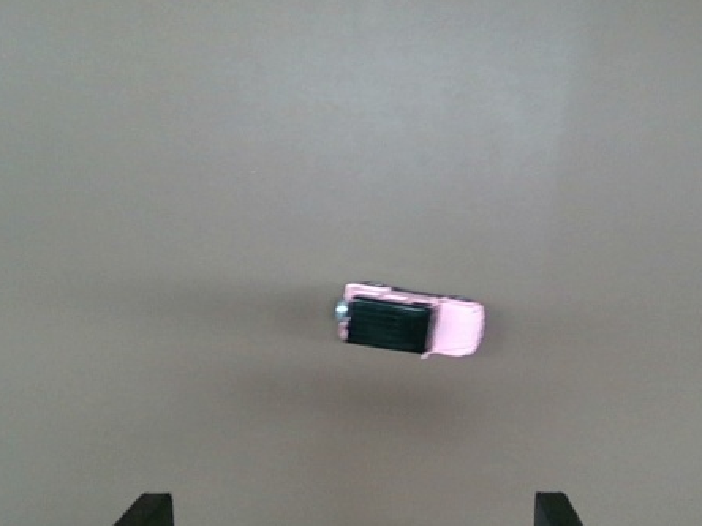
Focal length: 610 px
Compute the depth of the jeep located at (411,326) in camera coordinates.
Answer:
0.489 meters
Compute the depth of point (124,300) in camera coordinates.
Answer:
0.583 meters
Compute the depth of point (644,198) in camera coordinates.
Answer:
0.550 meters
